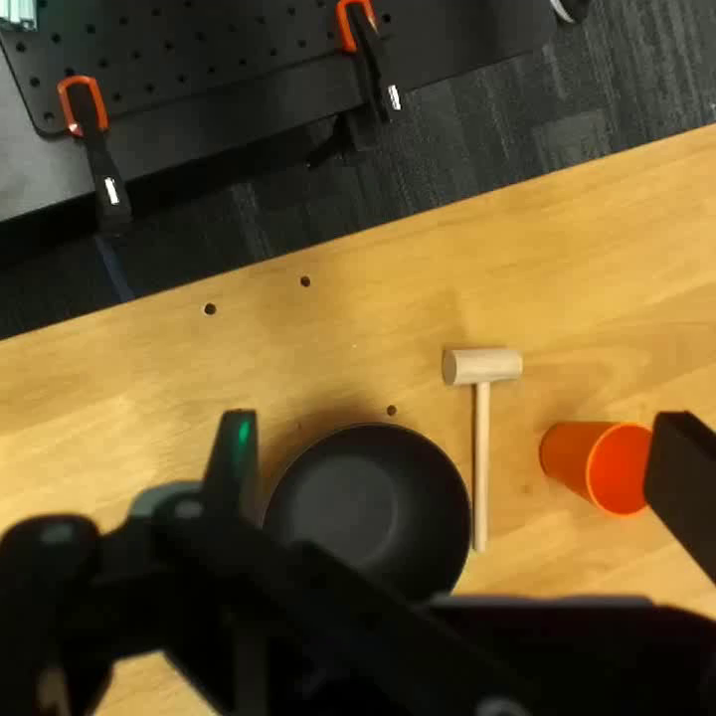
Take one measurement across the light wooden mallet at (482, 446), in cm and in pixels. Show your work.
Physical size ≈ 18.3 cm
Endpoints: (482, 349), (482, 550)
Size in the image = 550 − 349 = 201 px
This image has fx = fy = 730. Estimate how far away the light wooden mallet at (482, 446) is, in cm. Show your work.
Depth = focal length × physical size / size in the image = 730 × 18.3 / 201 = 66.5 cm
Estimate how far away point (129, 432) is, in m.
0.563
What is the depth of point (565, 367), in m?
0.670
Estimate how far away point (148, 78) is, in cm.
58.2
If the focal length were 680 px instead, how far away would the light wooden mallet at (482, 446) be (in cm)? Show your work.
Depth = focal length × physical size / size in the image = 680 × 18.3 / 201 = 61.9 cm
